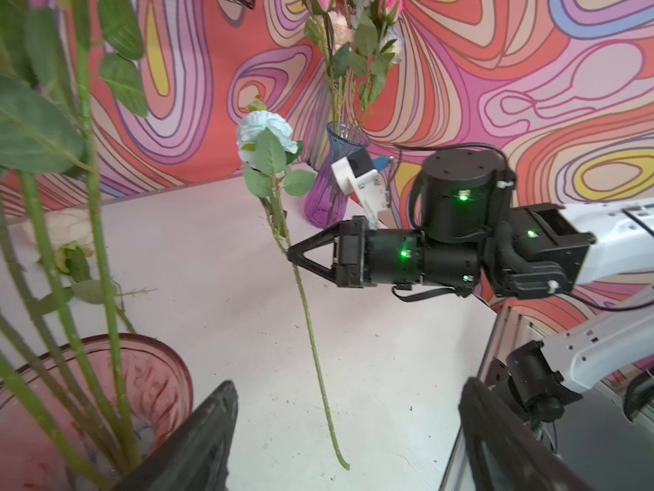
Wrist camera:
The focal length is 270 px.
How far away from the viewer does pixel column 275, row 87 sit?
[1] 2441 mm
[2] 4486 mm
[3] 722 mm
[4] 1328 mm
3

How much distance lies between pixel column 213, row 127 and pixel column 600, row 327, point to point?
[1] 433 mm
[2] 795 mm
2

does pixel column 508, row 460 sit closer to the lens than pixel column 213, row 127 does
[1] No
[2] Yes
2

ok so pixel column 430, row 113 and pixel column 600, row 327, which one is further away from the camera in this shot
[1] pixel column 430, row 113
[2] pixel column 600, row 327
1

